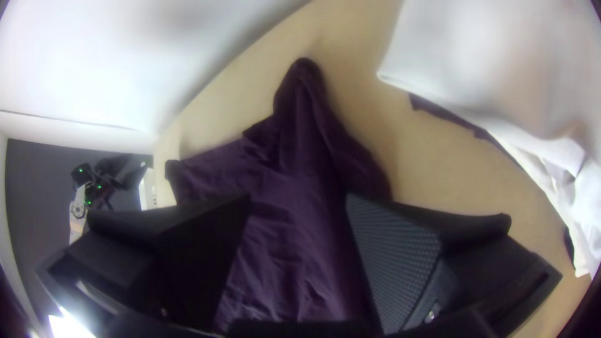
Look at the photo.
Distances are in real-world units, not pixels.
Straight-line distance, the spot at (275, 91) to the spot at (402, 127): 0.183 m.
Looking through the camera, the shirt at (281, 250) is about 0.265 m away.
The spot at (382, 149) is at a depth of 0.203 m.
The spot at (195, 172) and the spot at (402, 127) differ in depth, and the closer of them is the spot at (402, 127).
From the camera's viewpoint, the closer of the spot at (275, 91) and the spot at (361, 146) is the spot at (361, 146).
Relative to the camera, the spot at (287, 66) sits at a depth of 0.291 m.
Measured from the camera, the spot at (272, 245) is 0.275 m away.
The vector from the shirt at (281, 250) to the spot at (361, 146) has a length of 0.174 m.
